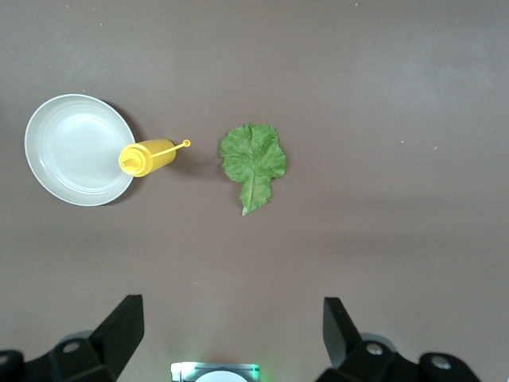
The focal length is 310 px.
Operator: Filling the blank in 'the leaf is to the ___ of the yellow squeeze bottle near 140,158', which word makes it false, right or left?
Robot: Left
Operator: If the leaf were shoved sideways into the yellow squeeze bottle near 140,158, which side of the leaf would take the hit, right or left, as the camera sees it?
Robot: Left
